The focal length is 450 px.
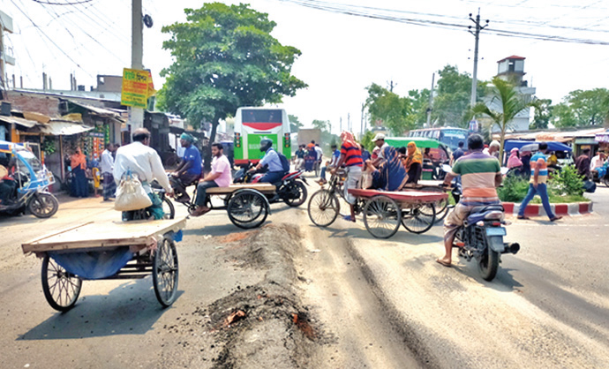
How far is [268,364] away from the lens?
3295 mm

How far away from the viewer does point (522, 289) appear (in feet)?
17.3

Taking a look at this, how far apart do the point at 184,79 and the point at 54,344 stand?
26476mm

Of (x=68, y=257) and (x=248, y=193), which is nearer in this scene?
(x=68, y=257)

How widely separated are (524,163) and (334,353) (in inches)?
457

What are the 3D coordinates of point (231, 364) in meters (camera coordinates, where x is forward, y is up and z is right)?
(3.35, -1.35, -0.55)

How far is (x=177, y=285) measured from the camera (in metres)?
5.34

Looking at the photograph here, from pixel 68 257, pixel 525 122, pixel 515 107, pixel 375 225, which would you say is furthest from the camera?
pixel 525 122

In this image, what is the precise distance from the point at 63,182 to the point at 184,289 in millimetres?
14050

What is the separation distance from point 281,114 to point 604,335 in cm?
1984

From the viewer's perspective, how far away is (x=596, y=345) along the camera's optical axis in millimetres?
3859

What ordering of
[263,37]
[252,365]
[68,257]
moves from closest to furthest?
[252,365], [68,257], [263,37]

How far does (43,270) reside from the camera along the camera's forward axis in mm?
4305

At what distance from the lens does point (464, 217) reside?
233 inches

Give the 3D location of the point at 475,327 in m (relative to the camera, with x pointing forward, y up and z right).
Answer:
(4.18, -1.34, 1.60)

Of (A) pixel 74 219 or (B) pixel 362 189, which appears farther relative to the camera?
(A) pixel 74 219

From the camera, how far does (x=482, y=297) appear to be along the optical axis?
4953 millimetres

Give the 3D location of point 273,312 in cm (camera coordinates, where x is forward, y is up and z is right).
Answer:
(414, -119, -29)

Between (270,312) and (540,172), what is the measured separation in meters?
7.63

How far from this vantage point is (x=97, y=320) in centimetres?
447

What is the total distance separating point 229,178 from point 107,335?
5.11 m

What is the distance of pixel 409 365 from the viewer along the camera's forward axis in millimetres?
3562
